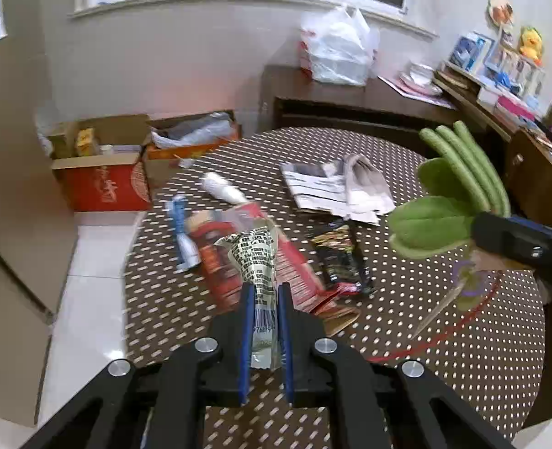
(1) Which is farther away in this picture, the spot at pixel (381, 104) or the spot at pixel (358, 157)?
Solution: the spot at pixel (381, 104)
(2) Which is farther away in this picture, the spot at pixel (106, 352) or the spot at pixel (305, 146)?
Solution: the spot at pixel (106, 352)
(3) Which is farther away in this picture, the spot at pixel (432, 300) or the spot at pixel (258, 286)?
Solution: the spot at pixel (432, 300)
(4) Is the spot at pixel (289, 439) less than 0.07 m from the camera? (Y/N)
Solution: N
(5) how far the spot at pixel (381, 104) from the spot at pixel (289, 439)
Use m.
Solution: around 0.959 m
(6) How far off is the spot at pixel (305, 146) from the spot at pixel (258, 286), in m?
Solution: around 0.360 m
